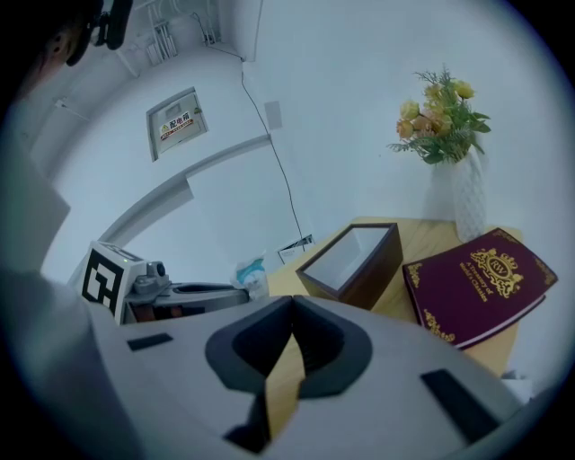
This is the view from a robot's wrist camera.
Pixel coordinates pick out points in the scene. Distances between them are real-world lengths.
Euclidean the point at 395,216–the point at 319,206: 20.7 inches.
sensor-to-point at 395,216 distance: 16.5 inches.
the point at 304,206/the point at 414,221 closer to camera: The point at 414,221.
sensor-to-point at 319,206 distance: 35.4 inches.
